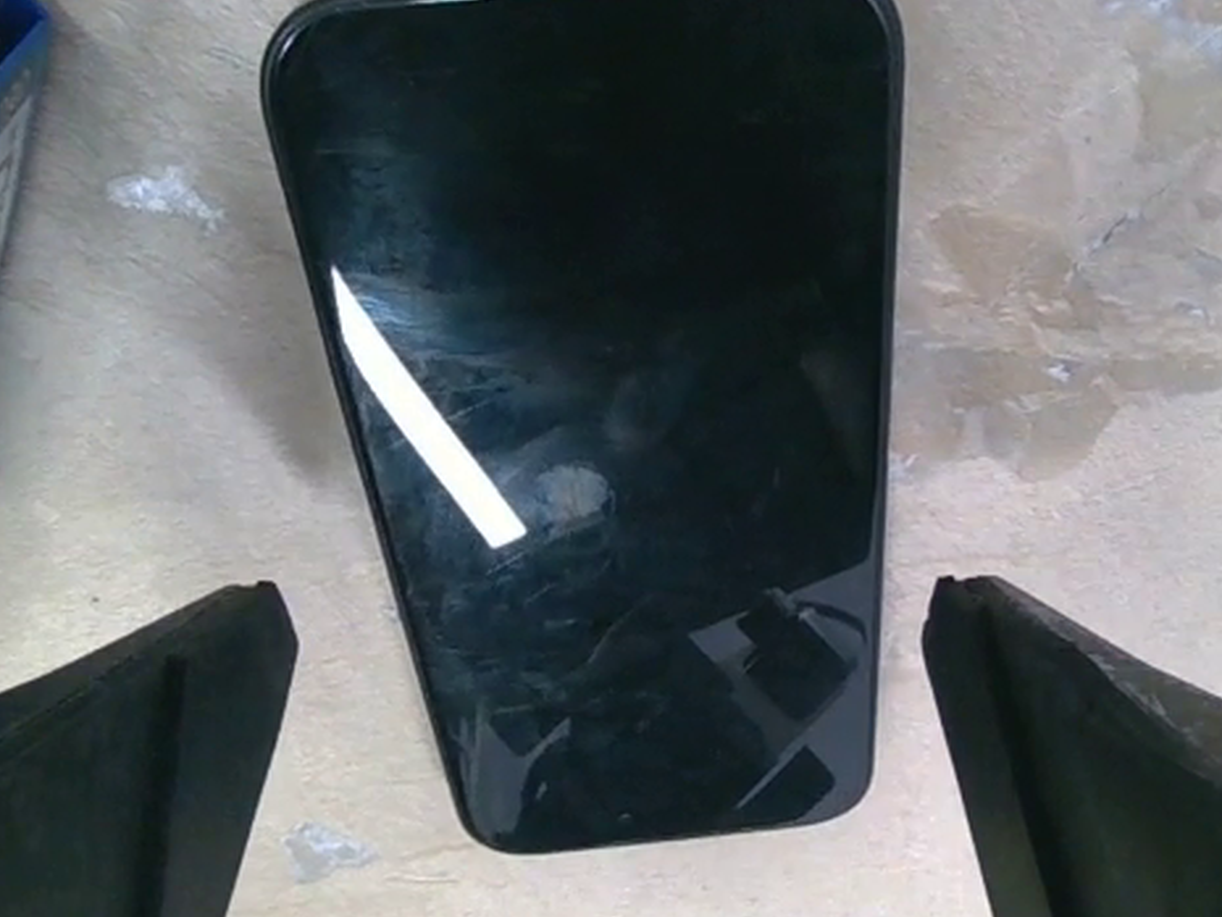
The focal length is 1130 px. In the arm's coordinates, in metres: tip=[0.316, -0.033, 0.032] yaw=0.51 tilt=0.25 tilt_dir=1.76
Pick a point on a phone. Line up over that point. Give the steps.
Phone: at (584, 137)
Spot straight below the gripper: (610, 532)
Error right in the picture ≈ -0.002 m
Error up in the picture ≈ 0.057 m
Picture right, in the arm's axes = (cos(yaw), sin(yaw)) = (cos(0.51), sin(0.51)) = (0.873, 0.488)
Picture up, in the arm's axes = (-sin(yaw), cos(yaw)) = (-0.488, 0.873)
Move = error right × picture right + error up × picture up = -0.002 × (0.873, 0.488) + 0.057 × (-0.488, 0.873) = (-0.030, 0.049) m
Goal = tip + move = (0.316, -0.033) + (-0.030, 0.049) = (0.286, 0.016) m
Length of the move = √((-0.030)² + 0.049²) = 0.057 m
Lined up before moving (within 0.02 m)? 0.057 ≥ 0.02, so no
